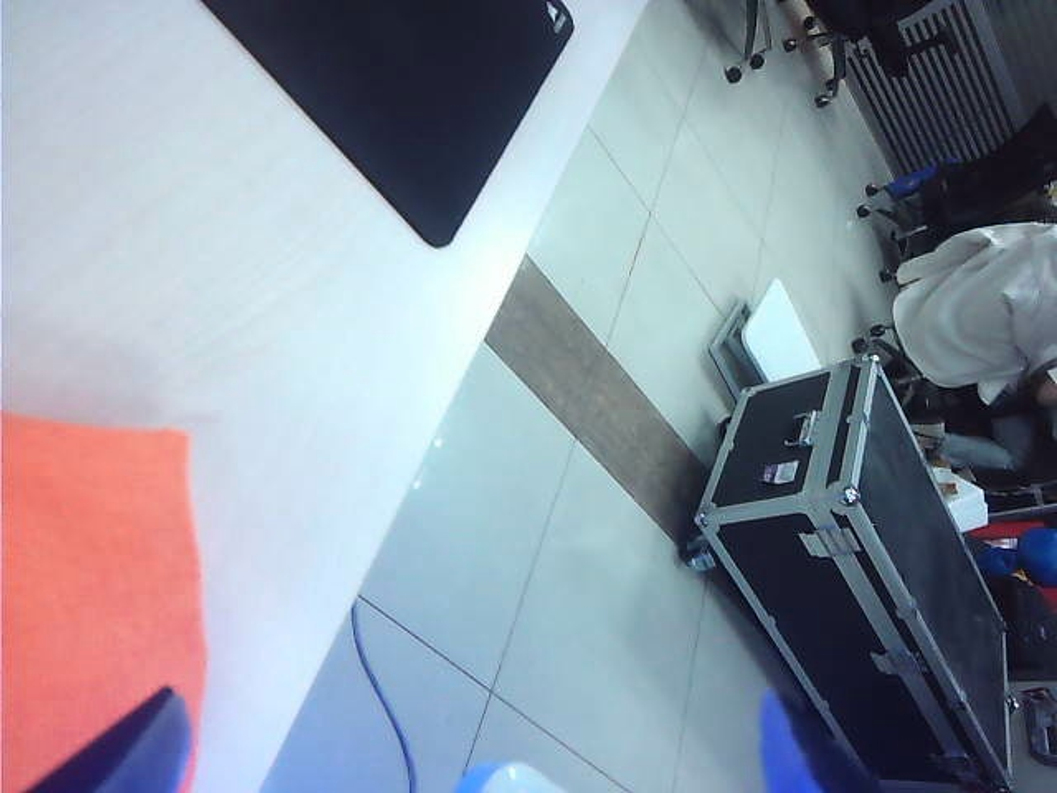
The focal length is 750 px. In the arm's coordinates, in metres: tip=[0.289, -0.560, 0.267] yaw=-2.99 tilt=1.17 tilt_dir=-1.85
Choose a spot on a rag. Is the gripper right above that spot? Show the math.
Rag: pixel (93, 580)
Where the gripper would land: (15, 743)
Offset right in the image ≈ 0.007 m
Offset up in the image ≈ 0.052 m
Image right, in the arm's axes = (cos(yaw), sin(yaw)) = (cos(-2.99), sin(-2.99)) = (-0.989, -0.151)
Image up, in the arm's axes = (-sin(yaw), cos(yaw)) = (0.151, -0.989)
Move = offset right * image right + offset up * image up = 0.007 * (-0.989, -0.151) + 0.052 * (0.151, -0.989) = (0.001, -0.052) m
Target = tip + move = (0.289, -0.560) + (0.001, -0.052) = (0.290, -0.612) m
Length of the move = sqrt(0.001^2 + (-0.052)^2) = 0.052 m
Lined up (within 0.02 m)? 0.052 >= 0.02, so no
